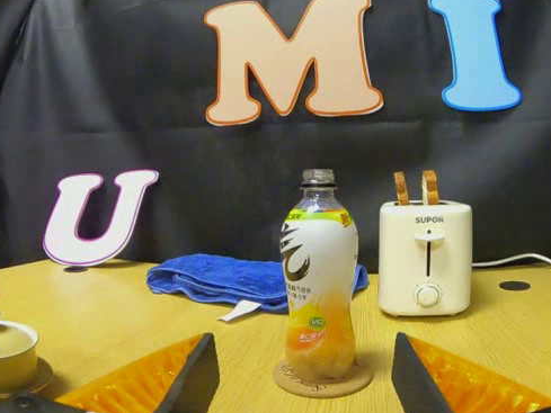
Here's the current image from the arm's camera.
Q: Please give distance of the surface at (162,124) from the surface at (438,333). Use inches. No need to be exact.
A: Around 31 in, point to point.
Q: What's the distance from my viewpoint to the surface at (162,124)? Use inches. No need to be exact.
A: Roughly 34 in.
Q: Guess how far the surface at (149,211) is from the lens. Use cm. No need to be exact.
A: About 91 cm from the camera.
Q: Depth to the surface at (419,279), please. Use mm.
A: Estimated at 443 mm.
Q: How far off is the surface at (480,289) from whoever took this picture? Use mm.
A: Around 538 mm.
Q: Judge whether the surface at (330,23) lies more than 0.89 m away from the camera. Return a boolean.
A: false
